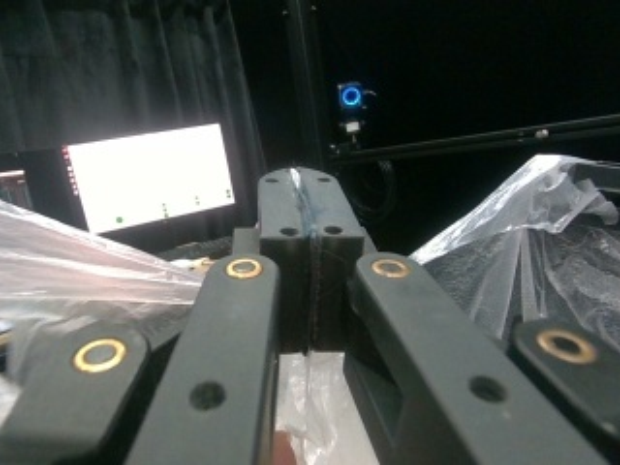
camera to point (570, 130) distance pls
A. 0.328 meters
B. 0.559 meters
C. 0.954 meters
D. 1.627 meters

C

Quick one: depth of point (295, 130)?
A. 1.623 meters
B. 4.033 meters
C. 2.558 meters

A

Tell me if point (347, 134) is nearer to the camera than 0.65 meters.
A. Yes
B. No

B

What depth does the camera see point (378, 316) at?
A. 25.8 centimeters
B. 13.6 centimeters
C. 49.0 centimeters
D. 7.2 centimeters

D

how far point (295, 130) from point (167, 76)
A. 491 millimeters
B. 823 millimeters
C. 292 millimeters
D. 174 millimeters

B

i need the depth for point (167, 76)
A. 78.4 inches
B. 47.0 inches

A

